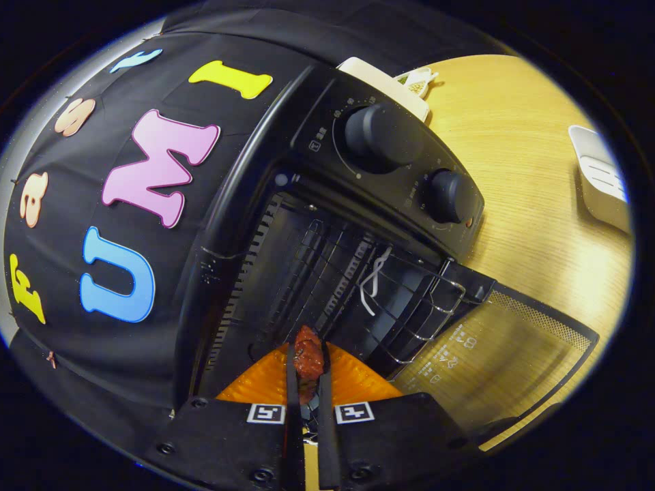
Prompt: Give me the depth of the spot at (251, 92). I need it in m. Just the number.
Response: 0.535

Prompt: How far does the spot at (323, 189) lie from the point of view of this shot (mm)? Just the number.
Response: 87

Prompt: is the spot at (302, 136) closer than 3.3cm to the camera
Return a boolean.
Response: false

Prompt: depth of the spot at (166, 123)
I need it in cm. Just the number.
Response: 44.5

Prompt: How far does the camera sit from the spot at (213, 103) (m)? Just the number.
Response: 0.495

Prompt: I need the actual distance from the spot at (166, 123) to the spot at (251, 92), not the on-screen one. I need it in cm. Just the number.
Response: 29.6

